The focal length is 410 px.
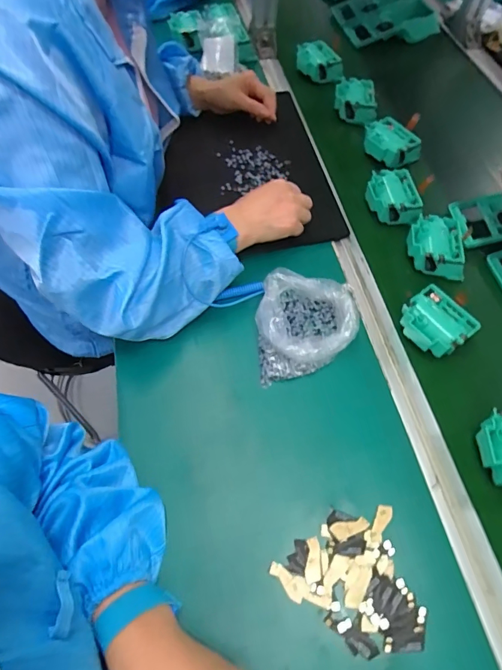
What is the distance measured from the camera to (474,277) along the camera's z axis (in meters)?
0.554

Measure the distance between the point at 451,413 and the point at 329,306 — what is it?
18.4 centimetres

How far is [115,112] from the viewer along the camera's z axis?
371 mm

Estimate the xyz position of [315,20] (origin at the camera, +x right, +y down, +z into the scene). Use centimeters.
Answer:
(14.9, -72.9, 94.5)

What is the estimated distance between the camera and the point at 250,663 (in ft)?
1.099

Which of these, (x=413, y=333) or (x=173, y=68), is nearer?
(x=413, y=333)

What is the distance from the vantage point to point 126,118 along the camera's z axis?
374mm

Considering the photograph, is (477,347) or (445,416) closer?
(445,416)

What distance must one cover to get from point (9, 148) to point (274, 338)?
0.291m

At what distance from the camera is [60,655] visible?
257mm

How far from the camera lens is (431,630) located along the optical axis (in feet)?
1.154

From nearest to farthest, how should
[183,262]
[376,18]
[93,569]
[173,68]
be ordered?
[93,569] → [183,262] → [173,68] → [376,18]

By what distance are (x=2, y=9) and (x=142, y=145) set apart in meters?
0.133

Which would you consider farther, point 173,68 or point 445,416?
point 173,68

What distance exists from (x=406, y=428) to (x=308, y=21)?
3.209 feet

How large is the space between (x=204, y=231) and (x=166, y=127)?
0.220 meters

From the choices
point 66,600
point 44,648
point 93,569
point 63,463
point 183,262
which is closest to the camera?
point 44,648

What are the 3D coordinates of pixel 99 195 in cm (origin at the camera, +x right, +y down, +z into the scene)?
(-13.8, -12.7, 37.1)

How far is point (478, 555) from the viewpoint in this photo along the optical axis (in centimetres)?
38.4

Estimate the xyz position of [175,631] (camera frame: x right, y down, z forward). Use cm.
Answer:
(-5.7, 22.3, 30.7)

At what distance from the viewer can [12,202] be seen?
0.337 metres

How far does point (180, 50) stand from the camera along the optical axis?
2.111 feet

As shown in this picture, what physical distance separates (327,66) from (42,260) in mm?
685
